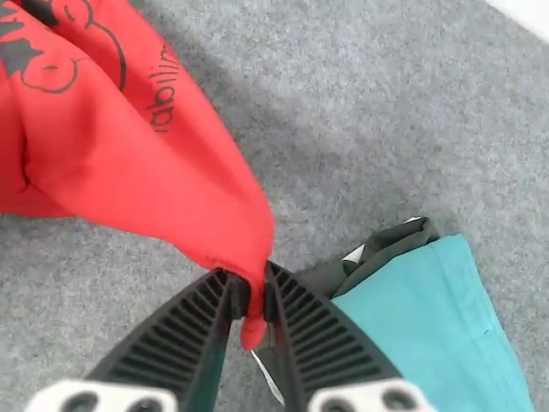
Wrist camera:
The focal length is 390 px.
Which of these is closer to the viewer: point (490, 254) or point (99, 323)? point (99, 323)
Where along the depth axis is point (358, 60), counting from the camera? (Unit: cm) 32.9
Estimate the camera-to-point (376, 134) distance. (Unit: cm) 33.2
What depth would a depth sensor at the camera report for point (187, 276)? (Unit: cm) 29.1
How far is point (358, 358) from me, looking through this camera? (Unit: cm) 8.8
